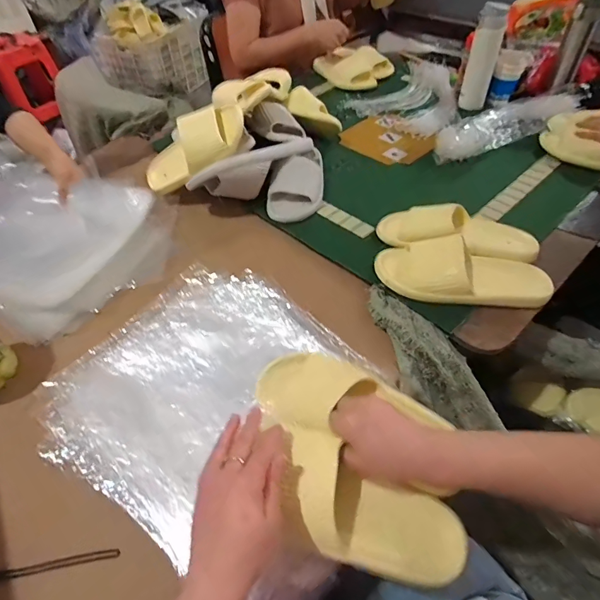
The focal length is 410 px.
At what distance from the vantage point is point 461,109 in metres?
1.115

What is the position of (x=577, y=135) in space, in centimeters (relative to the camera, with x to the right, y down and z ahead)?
(58.8, -35.0, 88.7)

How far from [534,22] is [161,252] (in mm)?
1181

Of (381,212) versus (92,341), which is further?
(381,212)

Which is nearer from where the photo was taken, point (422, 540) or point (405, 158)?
point (422, 540)

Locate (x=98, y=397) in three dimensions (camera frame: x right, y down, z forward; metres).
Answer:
(-0.274, 0.132, 0.541)

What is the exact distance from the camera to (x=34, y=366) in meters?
0.599

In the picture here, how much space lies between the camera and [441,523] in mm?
416

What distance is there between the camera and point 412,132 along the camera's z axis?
41.22 inches

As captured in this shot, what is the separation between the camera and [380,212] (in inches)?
35.74

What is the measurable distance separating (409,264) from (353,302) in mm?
113

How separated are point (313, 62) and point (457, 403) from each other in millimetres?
1201

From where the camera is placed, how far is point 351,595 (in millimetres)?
481

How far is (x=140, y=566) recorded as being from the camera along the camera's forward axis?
521 mm

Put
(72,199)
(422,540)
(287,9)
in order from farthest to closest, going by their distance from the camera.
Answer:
(287,9)
(72,199)
(422,540)

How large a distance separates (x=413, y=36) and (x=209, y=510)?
1.581 m

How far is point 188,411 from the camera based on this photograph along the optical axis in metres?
0.536

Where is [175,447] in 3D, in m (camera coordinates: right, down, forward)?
(-0.155, 0.184, 0.501)

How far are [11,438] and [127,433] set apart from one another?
0.526ft

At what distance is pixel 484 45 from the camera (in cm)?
100.7

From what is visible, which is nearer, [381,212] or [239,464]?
[239,464]

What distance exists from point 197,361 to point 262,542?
305mm

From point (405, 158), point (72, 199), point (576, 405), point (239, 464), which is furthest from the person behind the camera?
point (405, 158)
